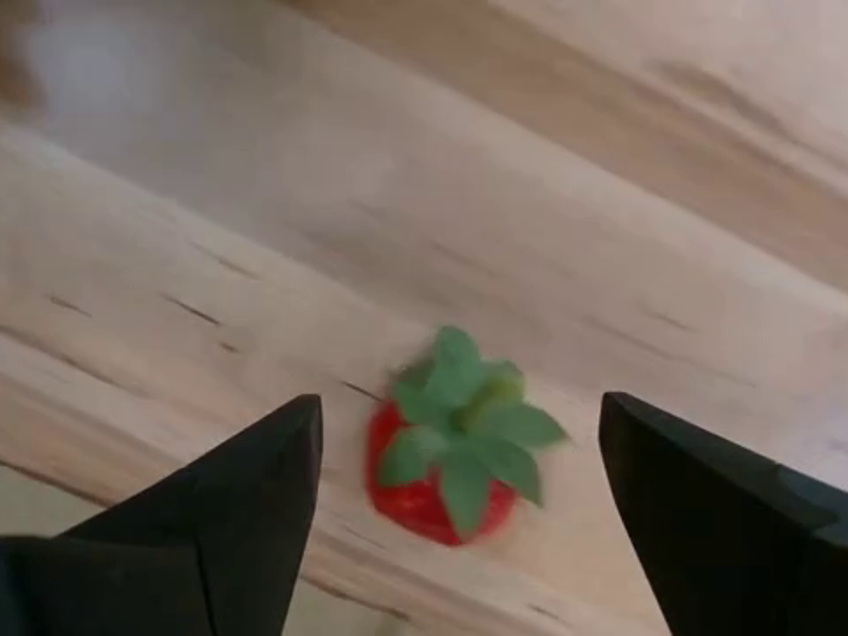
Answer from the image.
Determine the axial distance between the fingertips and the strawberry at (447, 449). 1.4 centimeters.
